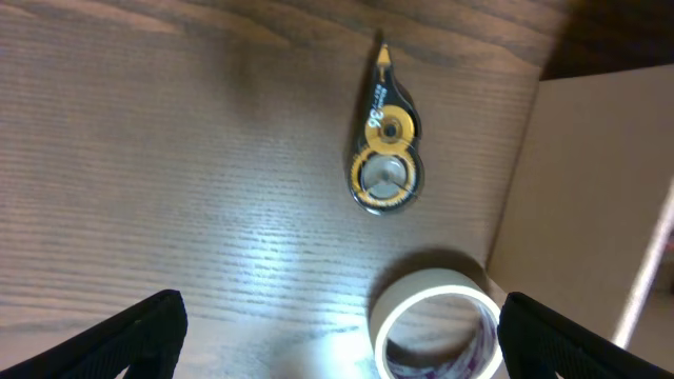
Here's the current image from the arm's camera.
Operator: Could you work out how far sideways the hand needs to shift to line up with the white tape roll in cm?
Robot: Maybe 6.2 cm right.
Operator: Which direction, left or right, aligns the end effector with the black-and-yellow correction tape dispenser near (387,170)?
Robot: Hmm, right.
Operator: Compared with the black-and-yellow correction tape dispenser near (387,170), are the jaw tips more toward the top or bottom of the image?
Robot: The jaw tips are nearer the bottom of the image than the black-and-yellow correction tape dispenser near (387,170).
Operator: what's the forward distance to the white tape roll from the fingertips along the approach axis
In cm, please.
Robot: Around 10.0 cm forward.
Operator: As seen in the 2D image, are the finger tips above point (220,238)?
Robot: No.
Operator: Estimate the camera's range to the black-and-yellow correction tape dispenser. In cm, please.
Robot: About 20.5 cm from the camera.
